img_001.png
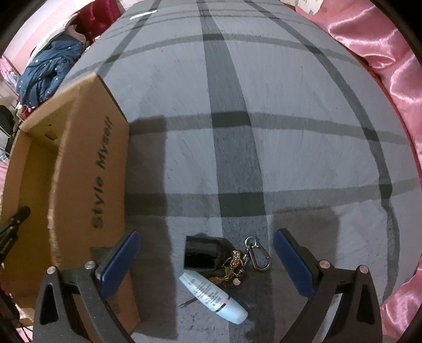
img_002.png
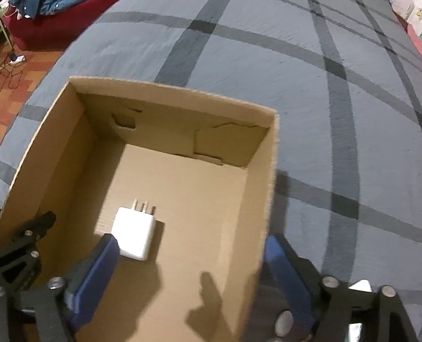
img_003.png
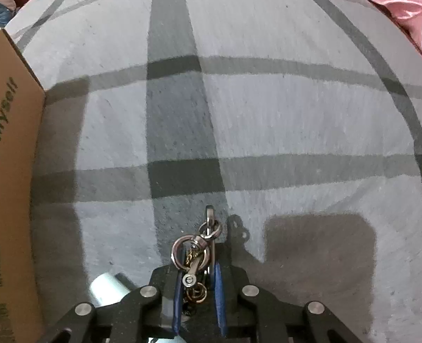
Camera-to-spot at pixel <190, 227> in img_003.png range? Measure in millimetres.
146
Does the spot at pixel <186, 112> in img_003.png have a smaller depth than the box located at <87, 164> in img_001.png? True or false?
false
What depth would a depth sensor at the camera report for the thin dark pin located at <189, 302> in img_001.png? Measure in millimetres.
151
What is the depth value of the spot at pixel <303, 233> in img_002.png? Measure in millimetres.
264
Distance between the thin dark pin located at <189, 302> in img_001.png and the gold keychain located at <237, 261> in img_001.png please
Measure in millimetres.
77
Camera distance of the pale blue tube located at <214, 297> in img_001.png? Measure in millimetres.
139
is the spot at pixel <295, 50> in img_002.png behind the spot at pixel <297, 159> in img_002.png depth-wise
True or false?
true
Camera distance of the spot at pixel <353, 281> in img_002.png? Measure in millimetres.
241
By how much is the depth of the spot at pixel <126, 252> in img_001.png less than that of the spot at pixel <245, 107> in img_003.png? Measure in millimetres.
93
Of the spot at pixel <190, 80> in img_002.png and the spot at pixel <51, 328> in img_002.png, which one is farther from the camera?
spot at pixel <190, 80> in img_002.png
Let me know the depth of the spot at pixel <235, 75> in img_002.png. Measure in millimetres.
356
